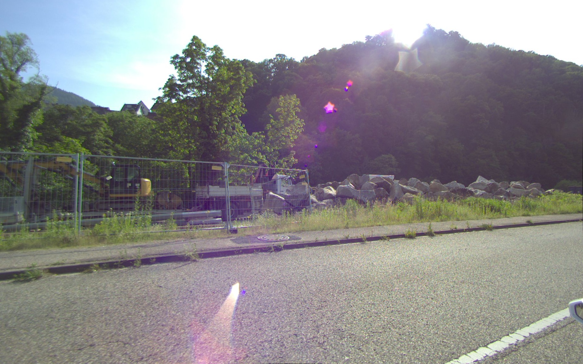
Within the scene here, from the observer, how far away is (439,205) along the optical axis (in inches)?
527

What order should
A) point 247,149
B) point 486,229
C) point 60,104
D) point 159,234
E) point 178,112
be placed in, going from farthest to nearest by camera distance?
point 60,104 > point 247,149 > point 178,112 > point 486,229 > point 159,234

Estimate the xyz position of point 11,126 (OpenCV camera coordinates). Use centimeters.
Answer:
(-1952, -386, 2072)

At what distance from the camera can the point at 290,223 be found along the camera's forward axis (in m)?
9.04

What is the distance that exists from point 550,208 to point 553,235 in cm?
921

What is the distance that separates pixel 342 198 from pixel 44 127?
57.1m

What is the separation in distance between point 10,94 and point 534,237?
27.8 m

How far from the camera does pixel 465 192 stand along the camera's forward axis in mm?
15806

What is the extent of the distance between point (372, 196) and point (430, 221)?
3.55m

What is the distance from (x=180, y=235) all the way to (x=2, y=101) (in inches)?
873

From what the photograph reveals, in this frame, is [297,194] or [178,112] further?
[178,112]

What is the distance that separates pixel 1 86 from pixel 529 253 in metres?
29.0

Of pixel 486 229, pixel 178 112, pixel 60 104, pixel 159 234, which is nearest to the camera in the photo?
pixel 159 234

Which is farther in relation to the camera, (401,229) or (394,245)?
(401,229)

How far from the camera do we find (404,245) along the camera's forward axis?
7134 mm

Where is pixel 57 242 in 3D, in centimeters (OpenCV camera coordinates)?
(-483, 115, 612)

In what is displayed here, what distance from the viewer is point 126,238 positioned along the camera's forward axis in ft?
22.4

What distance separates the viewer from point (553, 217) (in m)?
13.3

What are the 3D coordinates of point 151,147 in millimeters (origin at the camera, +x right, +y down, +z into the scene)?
(-12522, -3091, 26356)

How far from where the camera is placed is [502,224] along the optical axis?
36.1 feet

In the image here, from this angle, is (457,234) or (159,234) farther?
(457,234)

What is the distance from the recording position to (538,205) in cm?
1659

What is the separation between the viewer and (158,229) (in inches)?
311
